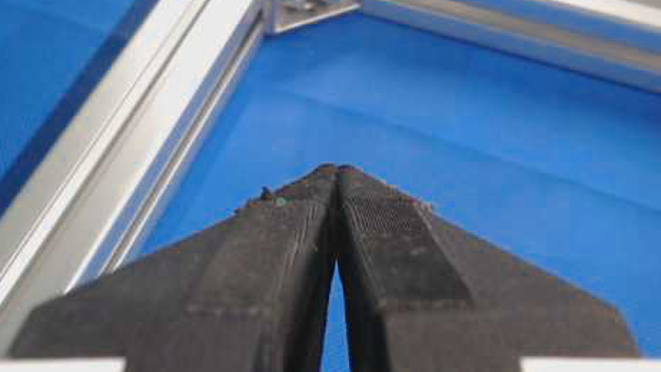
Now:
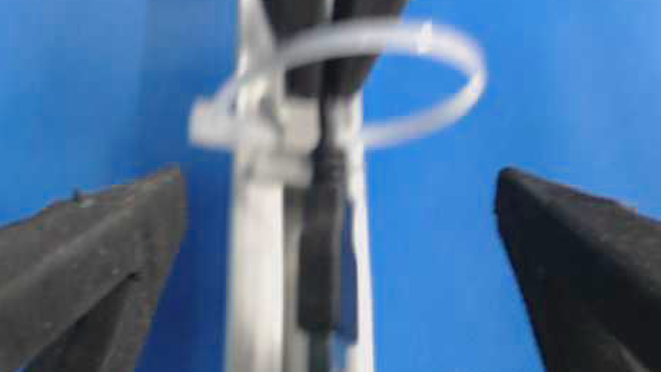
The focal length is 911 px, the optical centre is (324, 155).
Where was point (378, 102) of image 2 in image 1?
out of view
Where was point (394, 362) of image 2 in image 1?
out of view
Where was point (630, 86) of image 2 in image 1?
out of view
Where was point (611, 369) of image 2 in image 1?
on the gripper
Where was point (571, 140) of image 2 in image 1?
out of view
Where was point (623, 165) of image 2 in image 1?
out of view
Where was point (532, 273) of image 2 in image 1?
on the gripper
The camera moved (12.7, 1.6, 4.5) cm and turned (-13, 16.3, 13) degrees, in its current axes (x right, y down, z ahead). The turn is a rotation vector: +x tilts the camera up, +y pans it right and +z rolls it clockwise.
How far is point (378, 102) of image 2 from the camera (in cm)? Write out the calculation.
Match in image 1: out of view, so can't triangulate
Estimated depth ≈ 24.9 cm
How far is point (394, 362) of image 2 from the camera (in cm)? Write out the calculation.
Match in image 1: out of view, so can't triangulate
Estimated depth ≈ 21.1 cm
